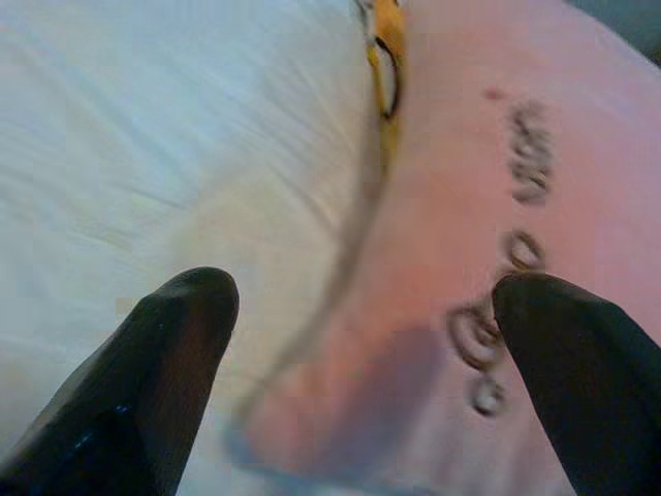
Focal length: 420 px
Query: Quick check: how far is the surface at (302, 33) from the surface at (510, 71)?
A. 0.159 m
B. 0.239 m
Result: A.
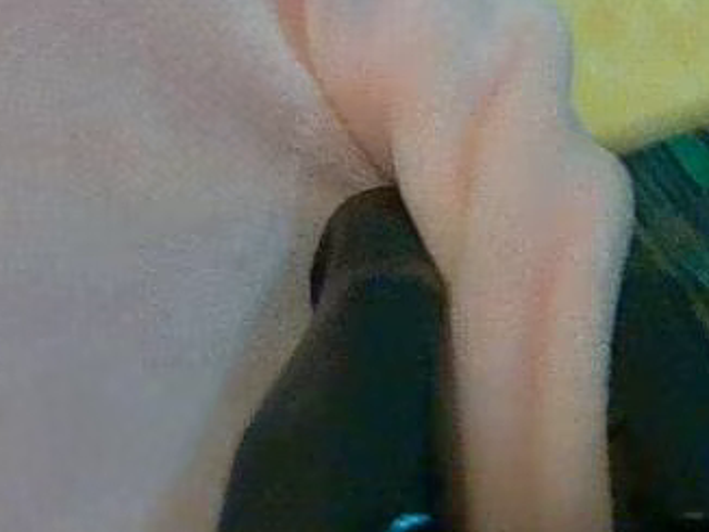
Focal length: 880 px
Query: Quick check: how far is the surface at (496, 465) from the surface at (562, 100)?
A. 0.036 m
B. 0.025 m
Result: A.
